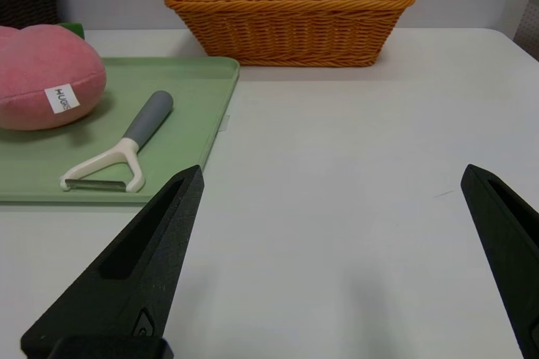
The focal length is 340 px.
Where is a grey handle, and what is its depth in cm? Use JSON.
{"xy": [149, 120], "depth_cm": 32.4}
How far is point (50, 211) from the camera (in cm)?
25.9
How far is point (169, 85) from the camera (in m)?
0.412
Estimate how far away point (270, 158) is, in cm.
30.6
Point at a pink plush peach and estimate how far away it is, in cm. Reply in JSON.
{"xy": [30, 76], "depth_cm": 28.6}
